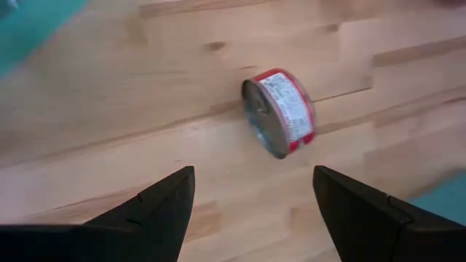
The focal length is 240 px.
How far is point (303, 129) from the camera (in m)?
0.202
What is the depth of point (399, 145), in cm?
35.0
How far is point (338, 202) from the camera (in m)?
0.087
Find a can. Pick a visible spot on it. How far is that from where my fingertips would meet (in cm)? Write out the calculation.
Where the fingertips would meet: at (256, 174), depth ≈ 11.0 cm
Can: at (279, 108), depth ≈ 19.4 cm
Ahead = object depth − fingertip depth = 19.4 − 11.0 = 8.4 cm
Right of the fingertips ≈ 2.6 cm
Down from the fingertips ≈ -3.9 cm
Distance = √(ahead² + right² + down²) = √(8.4² + 2.6² + (-3.9)²) = 9.6 cm
